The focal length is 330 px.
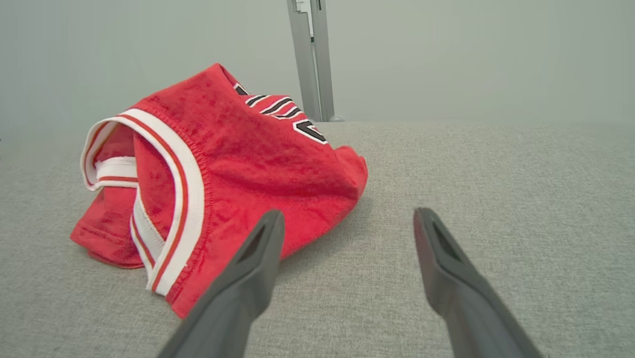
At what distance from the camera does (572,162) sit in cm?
30.4

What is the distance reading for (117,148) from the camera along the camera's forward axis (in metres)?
0.259

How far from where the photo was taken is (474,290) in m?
0.071

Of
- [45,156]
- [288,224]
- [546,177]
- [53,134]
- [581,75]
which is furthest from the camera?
[581,75]

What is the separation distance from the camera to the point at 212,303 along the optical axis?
0.073 meters

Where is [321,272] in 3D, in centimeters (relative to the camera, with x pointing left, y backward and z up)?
(-0.3, -21.9, -6.3)

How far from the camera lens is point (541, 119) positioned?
68.2 cm

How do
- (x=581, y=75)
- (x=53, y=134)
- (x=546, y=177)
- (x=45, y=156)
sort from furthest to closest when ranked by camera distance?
(x=581, y=75), (x=53, y=134), (x=45, y=156), (x=546, y=177)

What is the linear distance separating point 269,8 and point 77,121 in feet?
2.096

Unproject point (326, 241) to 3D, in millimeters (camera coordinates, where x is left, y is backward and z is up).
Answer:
(-7, -242, -47)

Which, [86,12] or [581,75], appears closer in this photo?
[581,75]

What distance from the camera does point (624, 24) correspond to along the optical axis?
0.557 metres

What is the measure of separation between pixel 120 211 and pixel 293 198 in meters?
0.130

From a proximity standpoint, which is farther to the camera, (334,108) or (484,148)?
(334,108)

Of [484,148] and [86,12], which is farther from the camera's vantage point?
[86,12]

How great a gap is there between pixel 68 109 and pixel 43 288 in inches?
33.74

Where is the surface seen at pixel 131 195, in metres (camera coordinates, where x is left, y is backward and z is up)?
(0.137, -0.247, -0.012)

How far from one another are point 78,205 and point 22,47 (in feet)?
2.586

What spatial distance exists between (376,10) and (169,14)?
44.1 cm

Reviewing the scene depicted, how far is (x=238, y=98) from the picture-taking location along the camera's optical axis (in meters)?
0.229

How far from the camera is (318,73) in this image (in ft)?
2.437

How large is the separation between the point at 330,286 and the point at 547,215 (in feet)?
0.589

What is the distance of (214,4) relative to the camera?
695 mm
